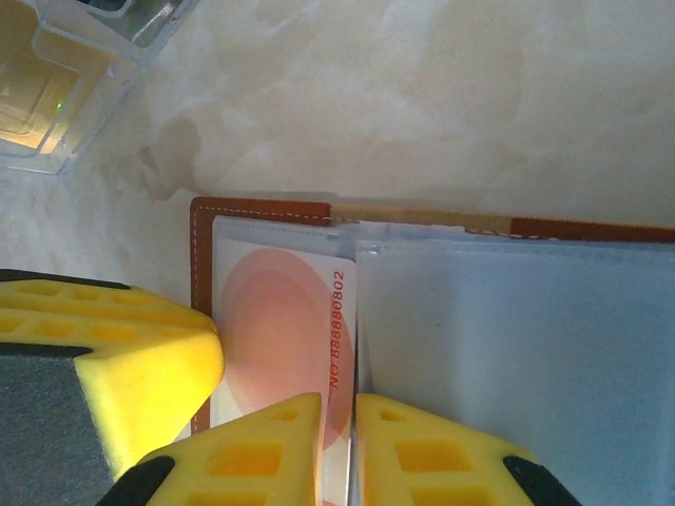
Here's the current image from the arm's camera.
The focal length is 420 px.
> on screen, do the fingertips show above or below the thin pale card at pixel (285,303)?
below
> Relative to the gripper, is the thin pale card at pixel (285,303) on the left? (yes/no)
yes
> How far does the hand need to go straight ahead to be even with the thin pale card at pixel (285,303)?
approx. 2.5 cm
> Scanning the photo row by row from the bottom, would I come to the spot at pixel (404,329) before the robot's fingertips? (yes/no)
no
